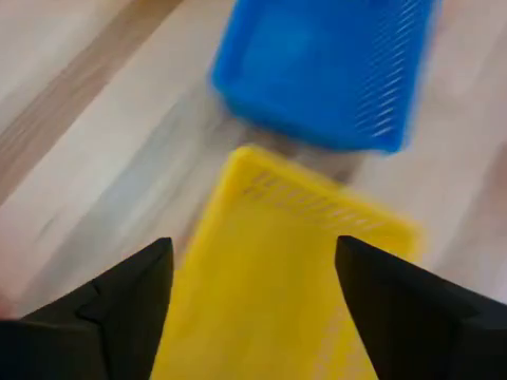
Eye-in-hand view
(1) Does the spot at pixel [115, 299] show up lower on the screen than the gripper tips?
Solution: Yes.
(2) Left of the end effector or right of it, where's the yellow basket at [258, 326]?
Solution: Right.
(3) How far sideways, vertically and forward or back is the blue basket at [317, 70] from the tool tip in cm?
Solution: Right by 5.8 cm, up by 5.5 cm, forward by 16.9 cm.
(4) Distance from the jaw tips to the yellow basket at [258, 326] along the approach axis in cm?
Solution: 8.0 cm.
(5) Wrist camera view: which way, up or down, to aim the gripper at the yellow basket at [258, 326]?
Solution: Down.
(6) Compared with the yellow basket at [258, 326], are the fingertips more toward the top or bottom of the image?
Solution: Top.
